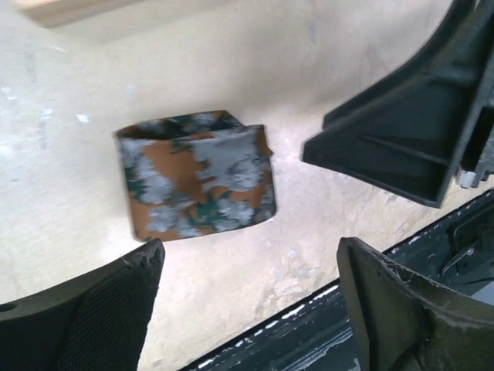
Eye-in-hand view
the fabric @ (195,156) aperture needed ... 91 mm
